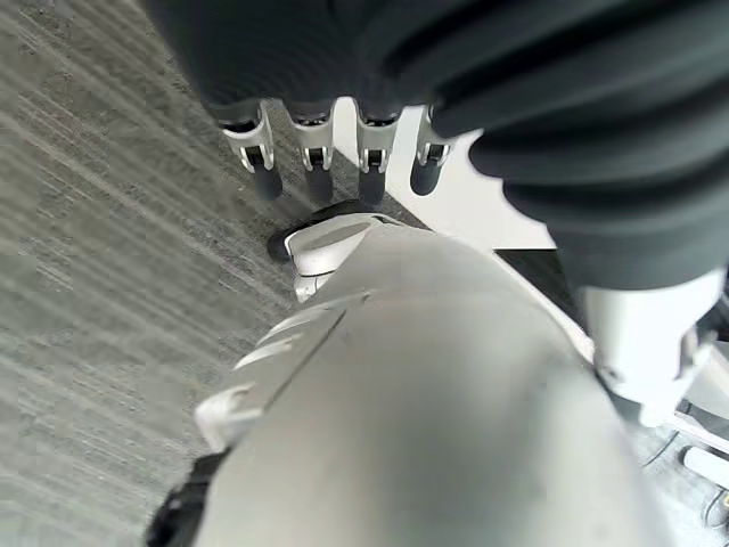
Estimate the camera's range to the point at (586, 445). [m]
Approximately 0.071m
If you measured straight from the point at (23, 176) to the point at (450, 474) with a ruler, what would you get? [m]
Approximately 0.691m
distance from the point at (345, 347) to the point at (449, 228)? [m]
Approximately 0.529m
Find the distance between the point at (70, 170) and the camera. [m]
Approximately 0.512m
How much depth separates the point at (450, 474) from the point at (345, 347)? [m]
Approximately 0.032m
